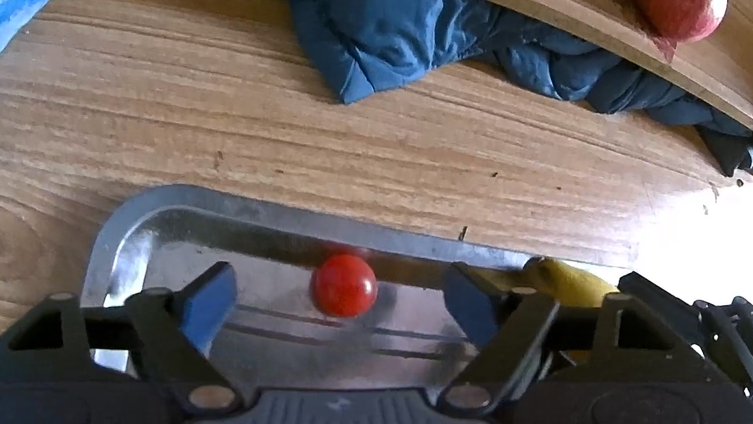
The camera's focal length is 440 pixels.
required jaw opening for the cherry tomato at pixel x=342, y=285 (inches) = 1.1
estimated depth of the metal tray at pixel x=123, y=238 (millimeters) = 158
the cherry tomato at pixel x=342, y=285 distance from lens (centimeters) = 16.9
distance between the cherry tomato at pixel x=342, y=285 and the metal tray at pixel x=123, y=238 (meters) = 0.090
